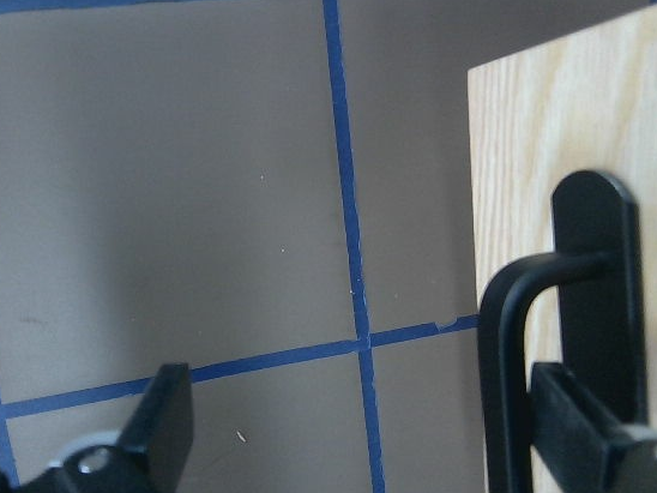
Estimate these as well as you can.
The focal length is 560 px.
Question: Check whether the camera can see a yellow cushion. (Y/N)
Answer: N.

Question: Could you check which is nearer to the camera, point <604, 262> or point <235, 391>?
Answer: Point <604, 262>.

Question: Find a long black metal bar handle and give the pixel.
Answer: <502, 366>

